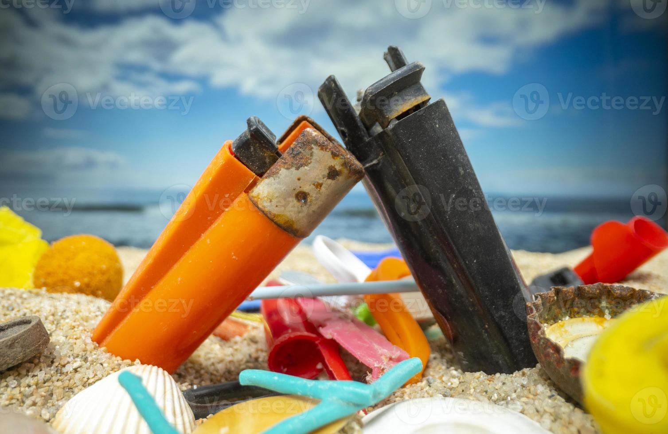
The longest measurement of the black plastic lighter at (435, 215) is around 7.7 centimetres.
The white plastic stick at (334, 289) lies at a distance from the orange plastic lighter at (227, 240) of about 4.1 centimetres.
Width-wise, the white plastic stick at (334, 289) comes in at 0.3 centimetres.
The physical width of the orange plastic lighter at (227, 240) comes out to 2.6 centimetres.
